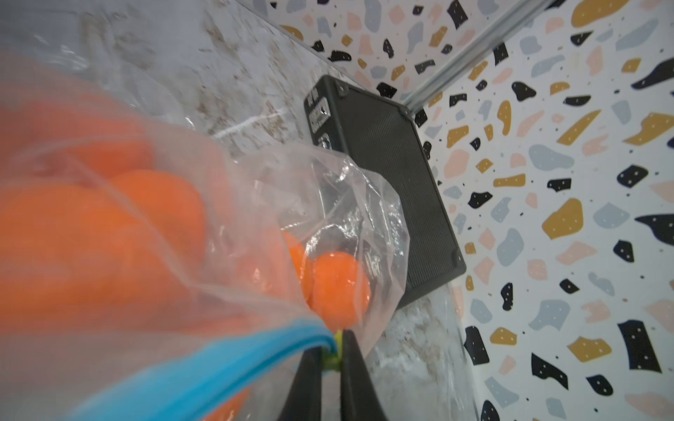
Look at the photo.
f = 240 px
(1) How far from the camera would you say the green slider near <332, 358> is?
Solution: About 87 millimetres.
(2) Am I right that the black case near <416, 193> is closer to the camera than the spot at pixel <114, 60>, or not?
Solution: no
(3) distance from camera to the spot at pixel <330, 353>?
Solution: The spot at pixel <330, 353> sits about 87 millimetres away.
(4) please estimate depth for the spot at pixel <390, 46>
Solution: Approximately 515 millimetres.
